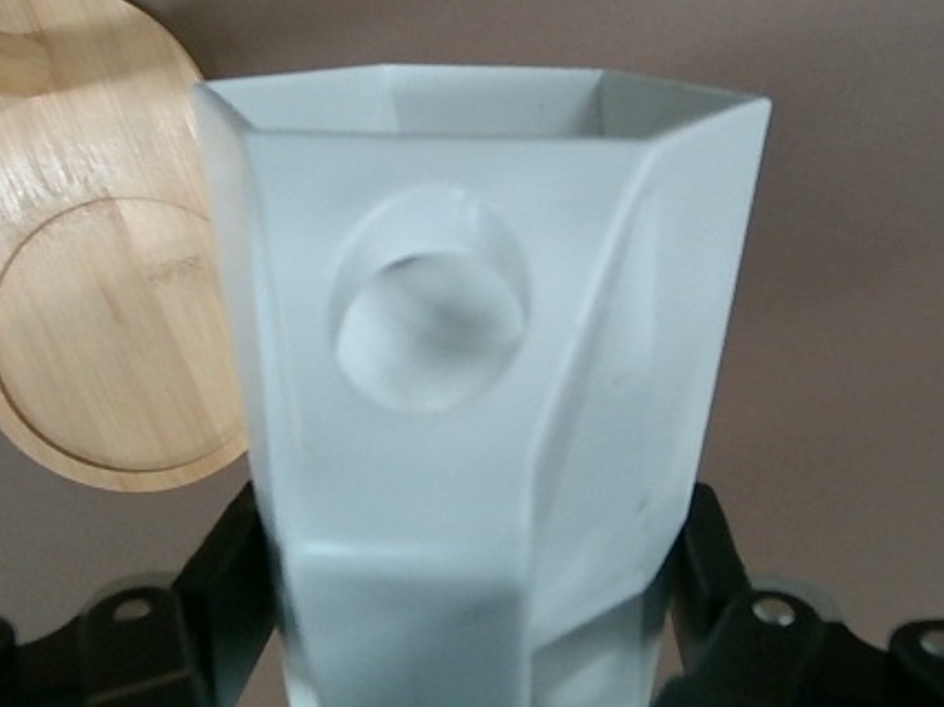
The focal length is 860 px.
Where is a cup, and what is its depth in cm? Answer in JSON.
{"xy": [481, 349], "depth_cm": 9.9}
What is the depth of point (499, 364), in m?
0.100
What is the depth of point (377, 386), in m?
0.100
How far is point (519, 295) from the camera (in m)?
0.097
